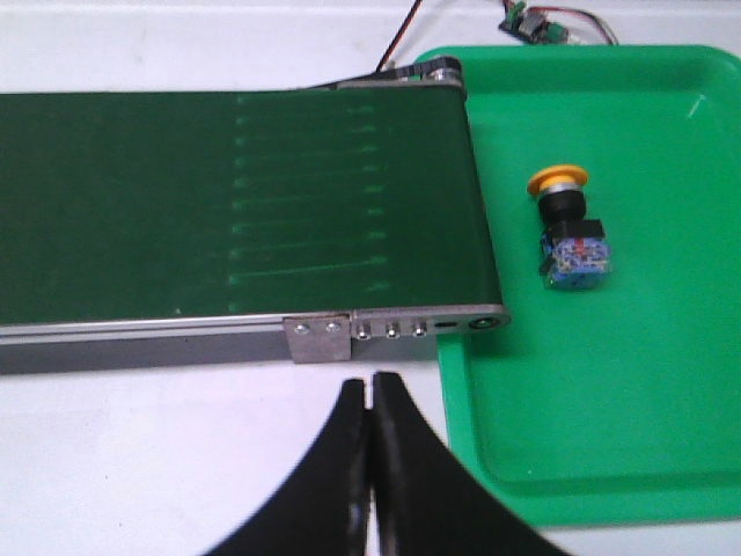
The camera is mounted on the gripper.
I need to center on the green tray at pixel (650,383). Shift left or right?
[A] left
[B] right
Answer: B
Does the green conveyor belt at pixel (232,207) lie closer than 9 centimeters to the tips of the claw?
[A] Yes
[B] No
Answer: B
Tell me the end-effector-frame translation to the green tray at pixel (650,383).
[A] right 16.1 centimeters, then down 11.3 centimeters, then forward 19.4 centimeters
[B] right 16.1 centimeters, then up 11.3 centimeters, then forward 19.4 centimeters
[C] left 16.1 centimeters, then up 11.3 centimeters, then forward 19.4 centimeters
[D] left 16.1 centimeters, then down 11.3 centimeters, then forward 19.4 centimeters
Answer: A
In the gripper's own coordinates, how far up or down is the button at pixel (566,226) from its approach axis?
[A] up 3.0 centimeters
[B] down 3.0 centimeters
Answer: B
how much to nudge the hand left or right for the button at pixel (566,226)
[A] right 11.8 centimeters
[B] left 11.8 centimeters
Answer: A
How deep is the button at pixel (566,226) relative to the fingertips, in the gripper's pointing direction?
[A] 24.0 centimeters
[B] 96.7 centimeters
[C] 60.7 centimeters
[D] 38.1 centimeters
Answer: A
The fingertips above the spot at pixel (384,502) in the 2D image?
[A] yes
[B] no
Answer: A
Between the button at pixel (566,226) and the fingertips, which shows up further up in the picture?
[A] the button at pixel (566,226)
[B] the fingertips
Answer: A
